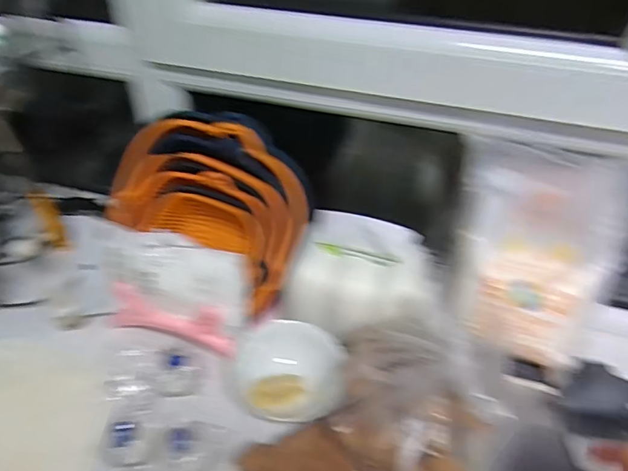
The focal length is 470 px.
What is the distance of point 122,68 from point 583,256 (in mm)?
586

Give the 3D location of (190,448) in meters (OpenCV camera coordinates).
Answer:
(-0.131, 0.225, 0.492)

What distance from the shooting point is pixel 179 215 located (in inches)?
24.17

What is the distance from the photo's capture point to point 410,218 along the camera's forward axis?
731 millimetres

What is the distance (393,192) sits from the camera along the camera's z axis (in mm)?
731

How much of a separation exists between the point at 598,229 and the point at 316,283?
31.2 cm

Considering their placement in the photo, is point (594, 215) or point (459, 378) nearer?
point (459, 378)

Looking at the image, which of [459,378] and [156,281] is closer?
[459,378]

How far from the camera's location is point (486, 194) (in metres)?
0.538

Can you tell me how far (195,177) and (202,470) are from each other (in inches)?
13.06

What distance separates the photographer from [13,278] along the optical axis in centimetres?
63.6

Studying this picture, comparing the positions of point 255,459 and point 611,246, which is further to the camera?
point 611,246

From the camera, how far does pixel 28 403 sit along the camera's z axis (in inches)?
20.94

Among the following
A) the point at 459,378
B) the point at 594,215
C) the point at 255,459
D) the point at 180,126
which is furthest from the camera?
the point at 180,126

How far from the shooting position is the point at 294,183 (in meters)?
0.557

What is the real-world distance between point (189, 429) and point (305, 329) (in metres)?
0.169

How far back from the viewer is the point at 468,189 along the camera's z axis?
537 millimetres

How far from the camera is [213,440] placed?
0.505m

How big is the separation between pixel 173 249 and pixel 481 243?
0.352 meters

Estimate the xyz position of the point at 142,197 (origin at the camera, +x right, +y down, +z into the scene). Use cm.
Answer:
(-22.3, -5.0, 60.2)

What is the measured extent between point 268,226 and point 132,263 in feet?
0.554

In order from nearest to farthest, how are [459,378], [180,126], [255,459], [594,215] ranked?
[459,378]
[255,459]
[594,215]
[180,126]

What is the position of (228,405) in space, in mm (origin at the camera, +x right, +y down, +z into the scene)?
(-105, 206, 567)
